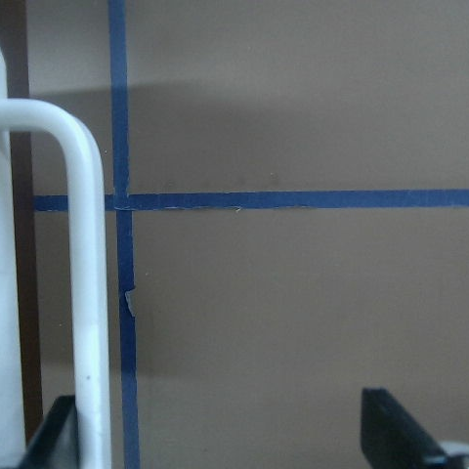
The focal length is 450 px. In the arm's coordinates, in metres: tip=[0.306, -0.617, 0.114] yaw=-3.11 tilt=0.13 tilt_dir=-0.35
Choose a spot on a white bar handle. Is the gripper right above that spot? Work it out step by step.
White bar handle: at (90, 294)
Going straight down, the gripper lands at: (230, 323)
Error right in the picture ≈ -0.040 m
Error up in the picture ≈ 0.041 m
Picture right, in the arm's axes = (cos(yaw), sin(yaw)) = (cos(-3.11), sin(-3.11)) = (-1.000, -0.032)
Picture up, in the arm's axes = (-sin(yaw), cos(yaw)) = (0.032, -1.000)
Move = error right * picture right + error up * picture up = -0.040 * (-1.000, -0.032) + 0.041 * (0.032, -1.000) = (0.041, -0.040) m
Goal = tip + move = (0.306, -0.617) + (0.041, -0.040) = (0.347, -0.657) m
Distance to move = sqrt(0.041^2 + (-0.040)^2) = 0.057 m
Lined up (within 0.02 m)? 0.057 >= 0.02, so no
